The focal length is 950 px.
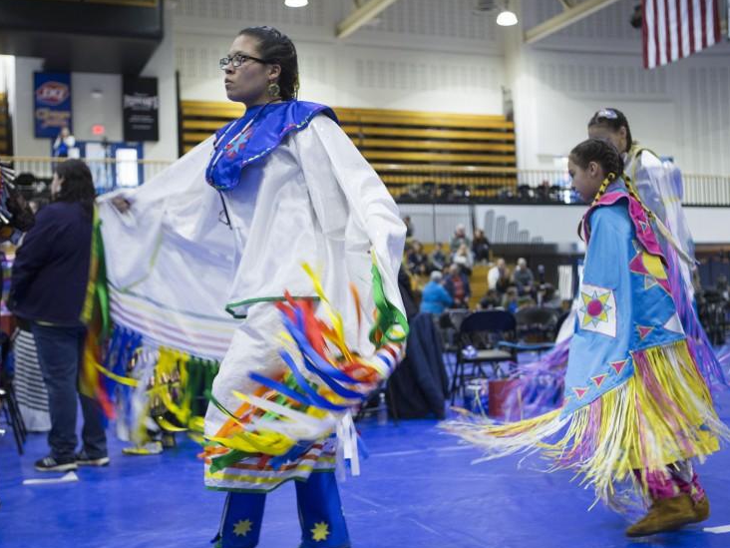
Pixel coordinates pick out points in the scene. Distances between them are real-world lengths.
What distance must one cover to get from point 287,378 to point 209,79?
54.5ft

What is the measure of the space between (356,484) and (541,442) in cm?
106

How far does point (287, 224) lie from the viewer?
2.25m

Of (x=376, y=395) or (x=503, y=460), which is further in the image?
(x=376, y=395)

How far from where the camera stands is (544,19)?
2001 cm

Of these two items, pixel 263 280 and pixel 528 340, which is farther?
pixel 528 340

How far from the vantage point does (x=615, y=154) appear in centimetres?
292

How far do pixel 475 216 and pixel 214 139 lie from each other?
1454 centimetres

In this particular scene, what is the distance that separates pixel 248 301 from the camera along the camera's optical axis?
2.21 meters

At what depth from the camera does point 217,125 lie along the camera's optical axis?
709 inches

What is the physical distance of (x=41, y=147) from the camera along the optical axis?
16.1m

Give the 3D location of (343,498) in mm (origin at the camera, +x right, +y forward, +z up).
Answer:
(-77, 3366, -802)

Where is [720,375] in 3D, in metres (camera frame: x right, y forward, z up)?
(1.19, 3.16, -0.34)

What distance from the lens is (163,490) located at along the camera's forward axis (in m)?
3.68

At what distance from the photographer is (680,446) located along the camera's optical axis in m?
2.62

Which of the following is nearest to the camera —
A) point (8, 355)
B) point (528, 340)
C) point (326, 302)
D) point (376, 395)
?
point (326, 302)

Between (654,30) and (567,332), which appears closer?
(567,332)

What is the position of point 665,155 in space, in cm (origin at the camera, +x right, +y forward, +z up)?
(661, 2088, 261)

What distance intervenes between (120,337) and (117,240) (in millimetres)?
365

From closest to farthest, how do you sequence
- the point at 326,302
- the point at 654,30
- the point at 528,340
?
the point at 326,302 < the point at 528,340 < the point at 654,30

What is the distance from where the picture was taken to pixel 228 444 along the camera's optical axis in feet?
6.76

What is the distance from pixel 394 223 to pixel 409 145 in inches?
694

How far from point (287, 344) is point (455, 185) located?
54.3 ft
